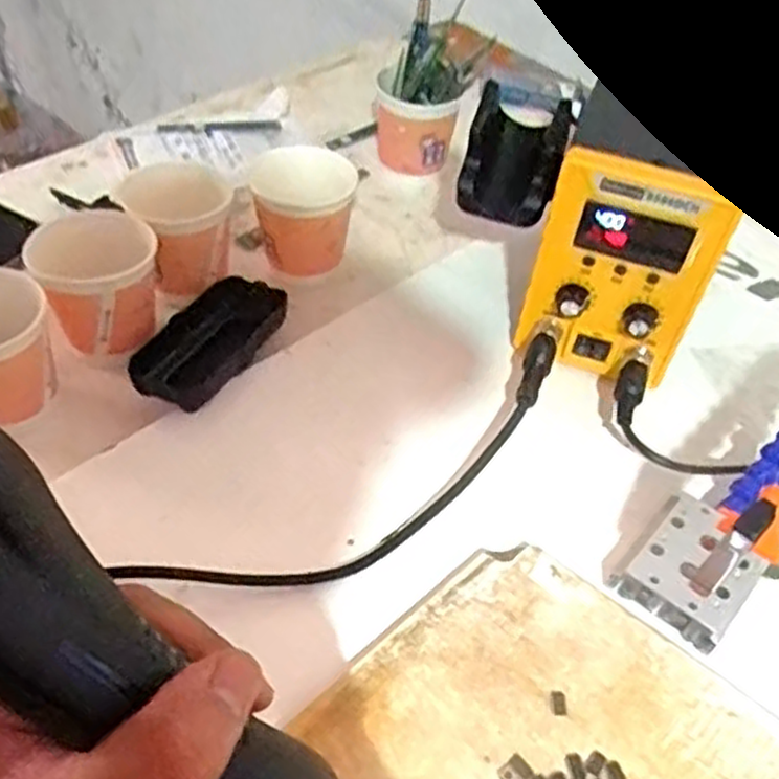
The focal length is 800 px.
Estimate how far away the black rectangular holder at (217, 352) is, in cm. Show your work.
Edges: (147, 396), (273, 287)
Real size: about 10.3 cm
Apparent size = sqrt((273 - 147)^2 + (396 - 287)^2) = 167 px
Distance from the camera = focal length * real size / apparent size = 800 * 10.3 / 167 = 49.3 cm
